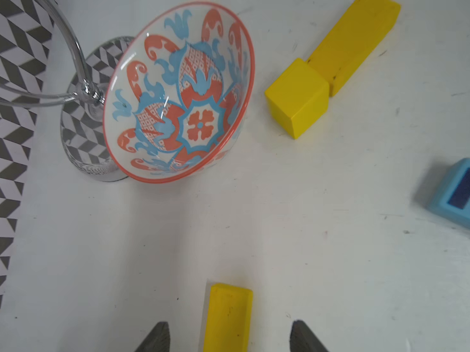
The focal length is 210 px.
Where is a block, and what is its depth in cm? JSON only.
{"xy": [297, 94], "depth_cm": 14.8}
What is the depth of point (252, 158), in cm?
17.8
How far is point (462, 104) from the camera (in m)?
0.131
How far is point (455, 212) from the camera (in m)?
0.120
